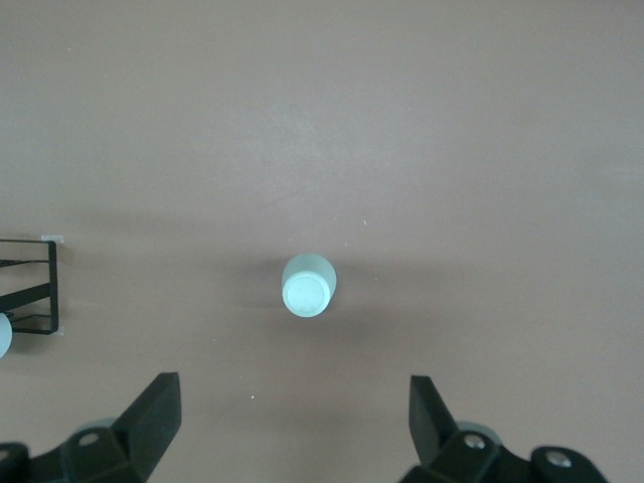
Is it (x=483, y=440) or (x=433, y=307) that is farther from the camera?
(x=433, y=307)

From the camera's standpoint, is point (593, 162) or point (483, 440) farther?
point (593, 162)

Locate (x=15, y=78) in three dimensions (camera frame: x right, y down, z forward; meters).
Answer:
(-0.411, -0.218, 0.514)

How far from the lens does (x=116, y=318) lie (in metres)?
0.553

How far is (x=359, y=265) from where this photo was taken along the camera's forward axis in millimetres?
542

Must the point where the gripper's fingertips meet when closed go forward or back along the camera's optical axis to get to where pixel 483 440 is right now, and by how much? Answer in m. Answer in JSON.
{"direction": "back", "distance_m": 0.060}

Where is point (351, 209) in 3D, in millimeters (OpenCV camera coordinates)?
(37, -45, 533)

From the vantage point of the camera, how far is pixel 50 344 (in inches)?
21.97

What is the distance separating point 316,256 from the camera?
0.534 metres

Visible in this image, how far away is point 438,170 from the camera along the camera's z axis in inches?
20.71

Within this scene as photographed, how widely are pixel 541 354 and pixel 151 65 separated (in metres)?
0.673

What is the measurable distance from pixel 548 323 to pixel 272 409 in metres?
0.417

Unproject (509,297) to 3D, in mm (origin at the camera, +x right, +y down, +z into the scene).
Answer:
(261, 77, 547)

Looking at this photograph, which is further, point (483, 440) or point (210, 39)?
point (210, 39)

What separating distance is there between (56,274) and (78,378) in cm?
15.7

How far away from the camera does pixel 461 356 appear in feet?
1.830

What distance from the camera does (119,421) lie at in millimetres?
114

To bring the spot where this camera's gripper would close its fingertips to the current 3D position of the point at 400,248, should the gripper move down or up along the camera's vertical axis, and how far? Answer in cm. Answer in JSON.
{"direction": "up", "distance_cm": 5.3}

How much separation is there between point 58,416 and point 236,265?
1.161 ft

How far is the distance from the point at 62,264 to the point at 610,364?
0.796m

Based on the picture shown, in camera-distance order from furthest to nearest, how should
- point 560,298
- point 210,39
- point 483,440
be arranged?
point 560,298 → point 210,39 → point 483,440

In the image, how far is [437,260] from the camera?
1.775ft

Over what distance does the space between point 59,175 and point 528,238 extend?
65.2 cm

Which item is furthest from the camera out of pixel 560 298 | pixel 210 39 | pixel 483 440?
pixel 560 298

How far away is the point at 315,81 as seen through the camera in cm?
51.3

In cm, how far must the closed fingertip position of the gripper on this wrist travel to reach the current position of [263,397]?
44.3

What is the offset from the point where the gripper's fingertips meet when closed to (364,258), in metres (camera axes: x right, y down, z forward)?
(0.066, -0.039, 0.377)
